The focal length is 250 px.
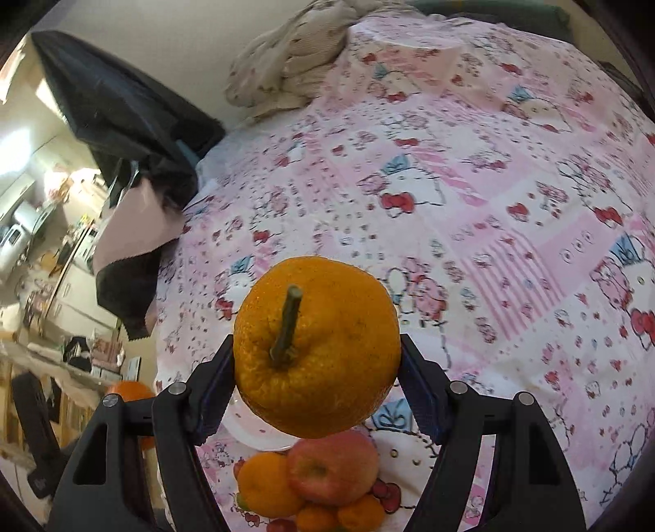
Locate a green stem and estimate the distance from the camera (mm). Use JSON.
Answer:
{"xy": [288, 325], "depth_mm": 68}

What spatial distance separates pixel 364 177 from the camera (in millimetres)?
393

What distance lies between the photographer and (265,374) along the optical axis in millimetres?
76

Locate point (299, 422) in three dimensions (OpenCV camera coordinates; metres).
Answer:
(-0.006, 0.052, 0.077)

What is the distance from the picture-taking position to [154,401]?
0.061 meters

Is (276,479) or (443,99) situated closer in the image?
(276,479)

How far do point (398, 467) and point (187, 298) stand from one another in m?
0.488

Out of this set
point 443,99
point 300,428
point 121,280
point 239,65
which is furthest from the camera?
point 239,65

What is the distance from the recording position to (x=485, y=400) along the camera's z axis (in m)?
0.063

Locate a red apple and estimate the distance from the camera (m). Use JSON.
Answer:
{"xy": [333, 466], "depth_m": 0.158}

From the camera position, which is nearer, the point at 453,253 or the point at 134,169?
the point at 453,253

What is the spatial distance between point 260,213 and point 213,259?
14.6 cm

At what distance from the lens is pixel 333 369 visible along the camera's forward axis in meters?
0.073

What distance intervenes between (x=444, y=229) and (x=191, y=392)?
0.964 feet

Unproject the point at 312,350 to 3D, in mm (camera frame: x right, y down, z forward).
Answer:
(-1, 24, 74)

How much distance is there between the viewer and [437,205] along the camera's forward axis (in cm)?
29.0

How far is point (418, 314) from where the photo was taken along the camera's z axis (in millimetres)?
254

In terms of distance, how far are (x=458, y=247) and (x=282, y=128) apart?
75.7 cm

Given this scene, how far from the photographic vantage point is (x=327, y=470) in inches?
6.28
